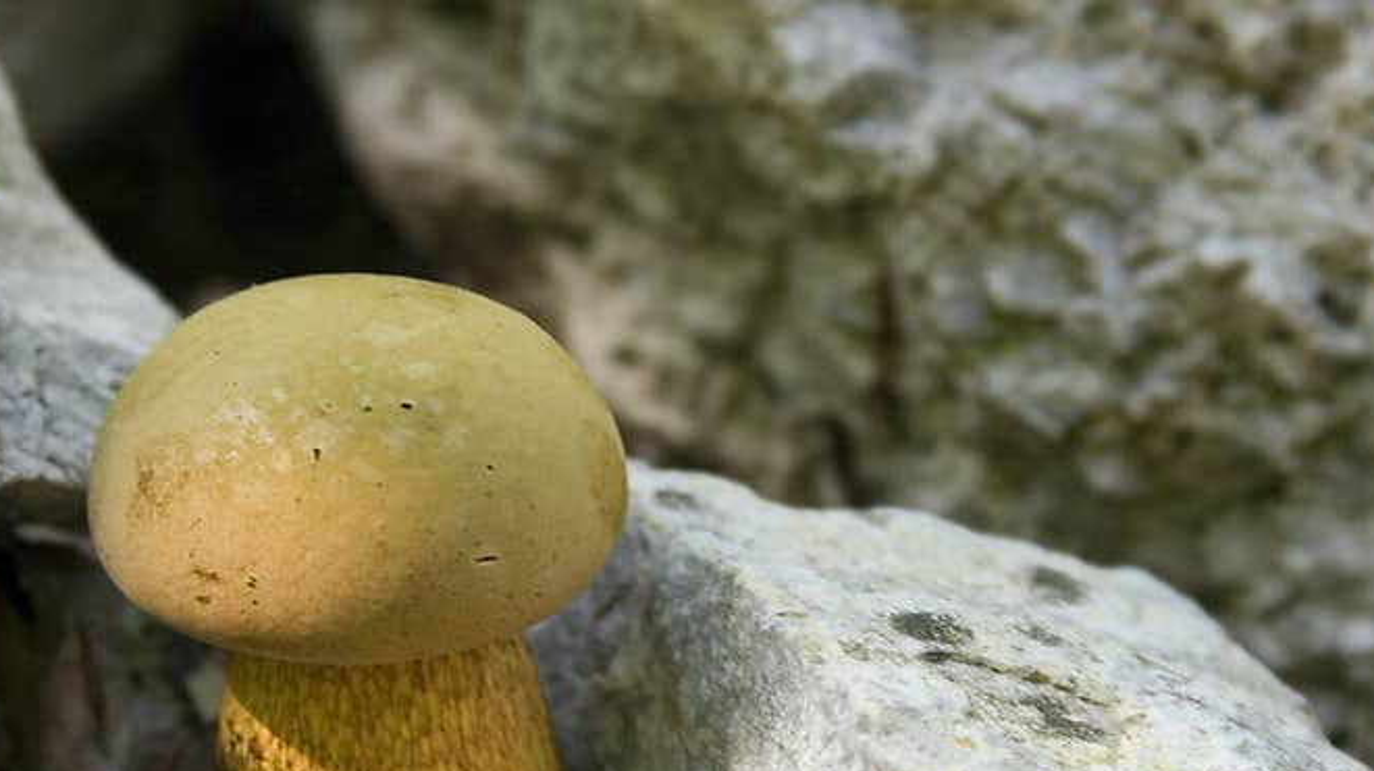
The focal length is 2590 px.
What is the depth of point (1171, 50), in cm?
48.3
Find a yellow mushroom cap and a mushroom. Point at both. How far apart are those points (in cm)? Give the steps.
Yellow mushroom cap: pixel (354, 474), depth: about 31.6 cm
Mushroom: pixel (368, 636), depth: about 32.4 cm
Offset in the image plane: about 2.0 cm
Depth offset = 32.4 - 31.6 = 0.8 cm
Distance = sqrt(offset in the image plane^2 + depth offset^2) = sqrt(2.0^2 + 0.8^2) = 2.2 cm
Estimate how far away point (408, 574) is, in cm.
31.9
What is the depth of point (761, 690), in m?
0.348
